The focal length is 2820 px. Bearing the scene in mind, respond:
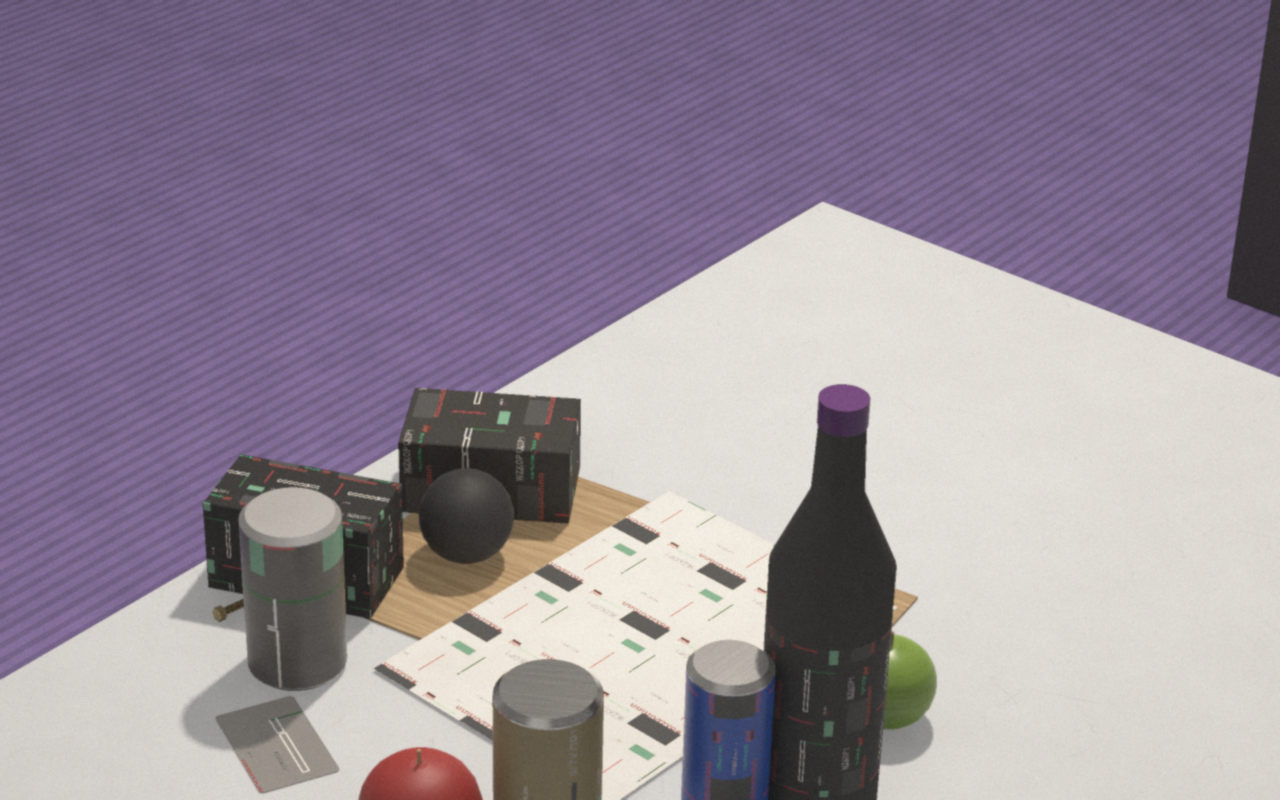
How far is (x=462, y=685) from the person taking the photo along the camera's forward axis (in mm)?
1862

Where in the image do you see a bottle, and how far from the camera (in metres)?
(831, 620), 1.646 metres

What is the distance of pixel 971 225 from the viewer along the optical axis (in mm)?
3968

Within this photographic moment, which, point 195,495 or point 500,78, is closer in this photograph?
point 195,495

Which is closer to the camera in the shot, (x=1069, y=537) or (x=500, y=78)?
(x=1069, y=537)

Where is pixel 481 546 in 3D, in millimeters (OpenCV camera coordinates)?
(-109, 101, 1949)

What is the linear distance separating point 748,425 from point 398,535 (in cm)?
32.9

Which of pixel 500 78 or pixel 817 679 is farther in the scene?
pixel 500 78

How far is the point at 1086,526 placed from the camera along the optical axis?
2.044 metres

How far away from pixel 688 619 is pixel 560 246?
1995mm

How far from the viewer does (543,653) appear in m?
1.894

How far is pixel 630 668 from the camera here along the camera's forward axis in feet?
6.175

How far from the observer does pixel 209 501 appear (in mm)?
1913

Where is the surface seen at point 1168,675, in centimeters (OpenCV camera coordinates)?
(35.4, 18.5, 189.4)

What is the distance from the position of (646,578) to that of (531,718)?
341 millimetres

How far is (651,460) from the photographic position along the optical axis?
210.6 cm

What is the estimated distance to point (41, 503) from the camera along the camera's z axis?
3319 mm

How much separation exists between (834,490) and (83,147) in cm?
268.5

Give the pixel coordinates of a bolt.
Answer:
[226, 610]
